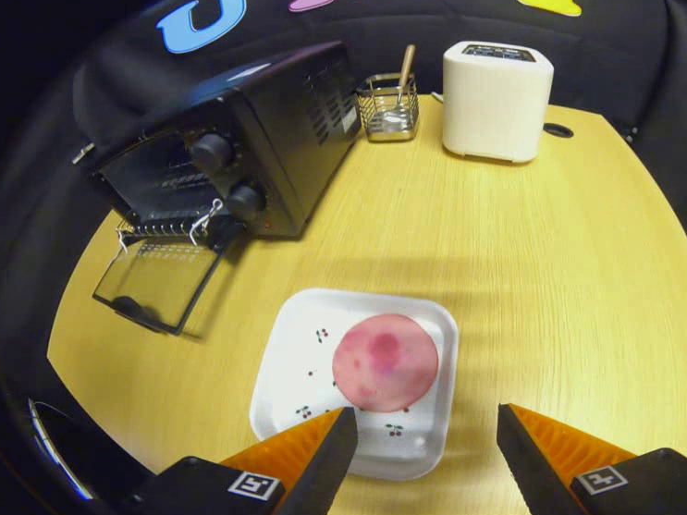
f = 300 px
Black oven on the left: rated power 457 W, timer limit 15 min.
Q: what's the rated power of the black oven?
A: 457 W
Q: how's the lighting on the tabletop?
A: bright, with some glare on the right
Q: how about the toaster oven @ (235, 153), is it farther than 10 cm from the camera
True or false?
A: true
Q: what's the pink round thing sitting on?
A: a white plate with cherry prints
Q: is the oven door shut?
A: No, the door is hanging open.
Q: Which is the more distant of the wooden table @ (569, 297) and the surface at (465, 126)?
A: Checking the wooden table @ (569, 297) against the surface at (465, 126), the farther from the camera turns out to be the surface at (465, 126).
